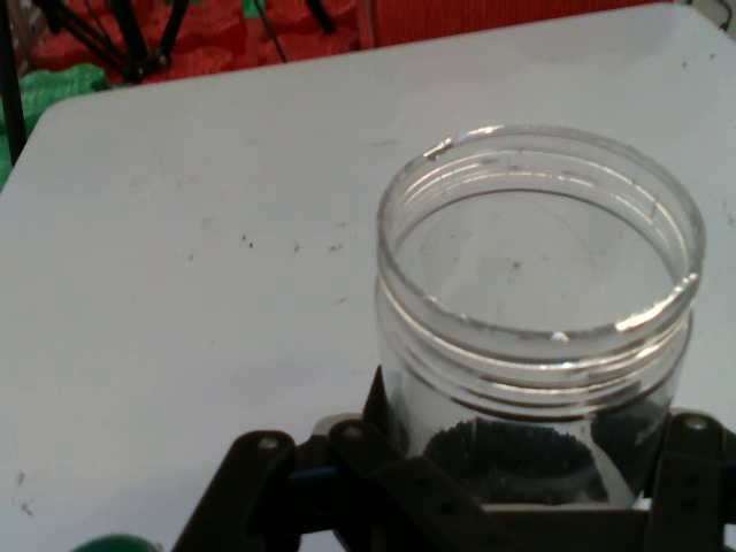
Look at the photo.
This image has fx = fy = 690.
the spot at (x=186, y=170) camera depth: 54.0 centimeters
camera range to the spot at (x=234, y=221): 48.2 centimeters
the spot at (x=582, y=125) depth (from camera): 51.5 centimeters
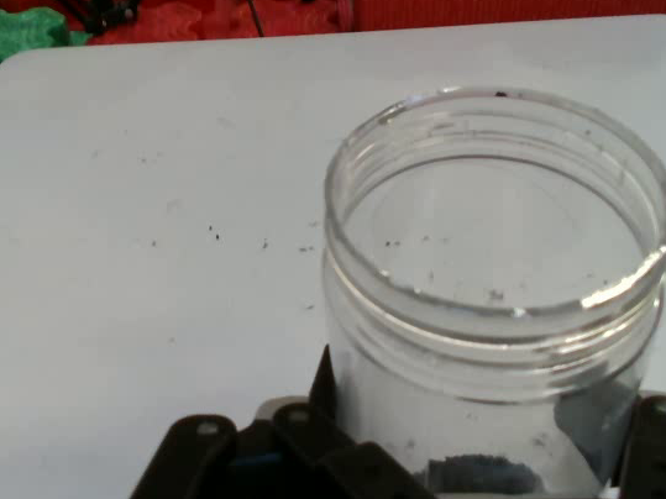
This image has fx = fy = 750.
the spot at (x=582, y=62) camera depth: 61.7 centimeters
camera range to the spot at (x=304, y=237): 46.7 centimeters
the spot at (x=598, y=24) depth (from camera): 66.5 centimeters
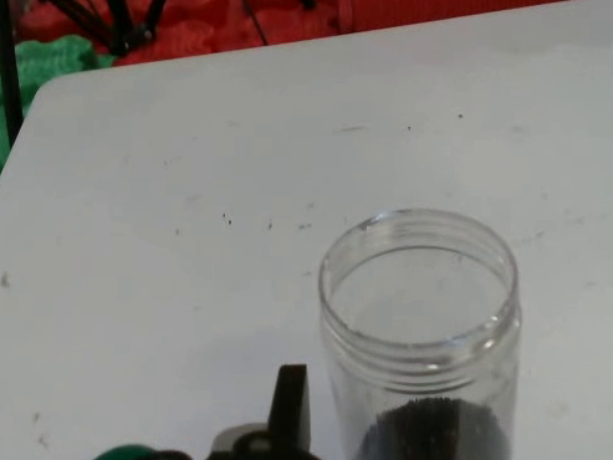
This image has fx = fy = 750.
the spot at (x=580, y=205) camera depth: 51.5 centimeters
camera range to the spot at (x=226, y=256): 53.2 centimeters
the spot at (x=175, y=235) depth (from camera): 55.9 centimeters
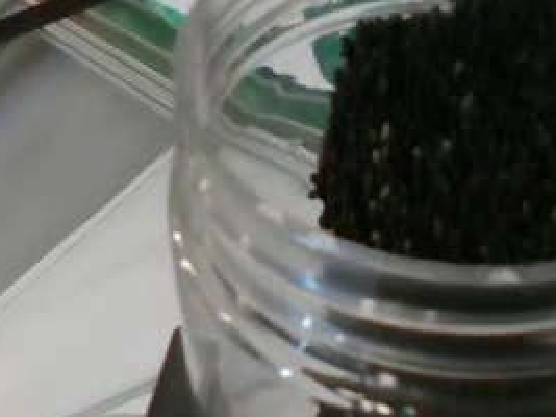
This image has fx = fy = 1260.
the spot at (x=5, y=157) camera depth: 109.1 centimeters
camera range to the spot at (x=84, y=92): 111.1 centimeters
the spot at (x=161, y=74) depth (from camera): 95.4 centimeters
